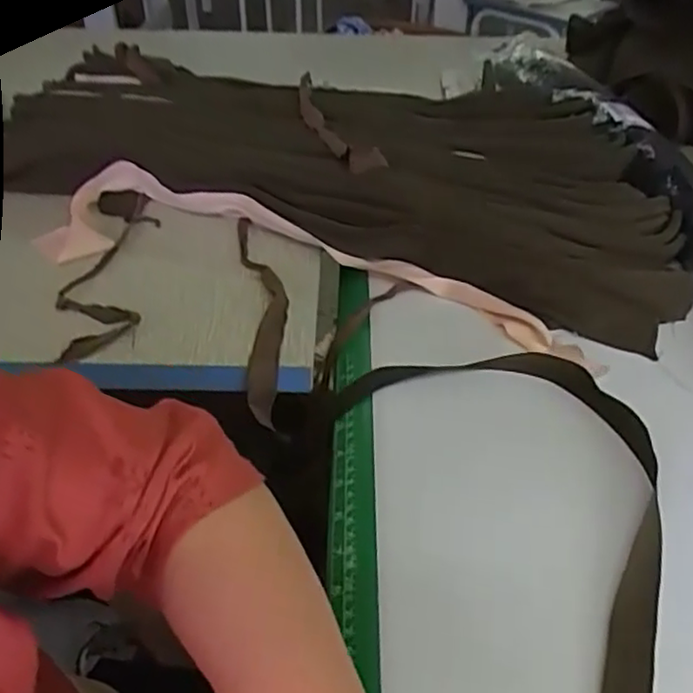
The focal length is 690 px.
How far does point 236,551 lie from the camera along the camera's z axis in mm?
317

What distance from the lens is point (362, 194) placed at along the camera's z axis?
61.5cm

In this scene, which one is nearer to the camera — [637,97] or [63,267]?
[63,267]

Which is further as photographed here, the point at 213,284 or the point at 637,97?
the point at 637,97

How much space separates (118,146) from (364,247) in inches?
11.30

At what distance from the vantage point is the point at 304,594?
0.311m

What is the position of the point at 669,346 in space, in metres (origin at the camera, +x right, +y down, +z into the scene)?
(0.246, 0.000, 0.525)

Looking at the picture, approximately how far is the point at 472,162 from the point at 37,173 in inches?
17.68

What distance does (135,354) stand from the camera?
0.510m

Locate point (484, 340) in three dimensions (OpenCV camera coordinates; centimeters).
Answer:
(11.0, -0.5, 54.8)

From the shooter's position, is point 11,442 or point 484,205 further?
point 484,205

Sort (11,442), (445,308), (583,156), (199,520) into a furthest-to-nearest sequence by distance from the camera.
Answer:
(583,156) → (445,308) → (199,520) → (11,442)

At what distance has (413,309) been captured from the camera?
1.880 ft

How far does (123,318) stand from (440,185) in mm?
309

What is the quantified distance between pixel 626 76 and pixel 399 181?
36.8 cm

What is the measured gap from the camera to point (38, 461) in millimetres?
280

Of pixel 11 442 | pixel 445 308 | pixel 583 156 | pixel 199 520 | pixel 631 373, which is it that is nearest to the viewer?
pixel 11 442

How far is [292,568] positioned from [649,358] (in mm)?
333

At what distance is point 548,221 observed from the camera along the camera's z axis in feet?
1.922

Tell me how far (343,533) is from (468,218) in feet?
1.019

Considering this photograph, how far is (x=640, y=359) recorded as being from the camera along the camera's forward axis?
0.517 metres

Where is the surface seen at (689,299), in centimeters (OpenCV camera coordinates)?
(27.1, -3.7, 54.4)

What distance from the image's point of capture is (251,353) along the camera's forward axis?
51.1 centimetres
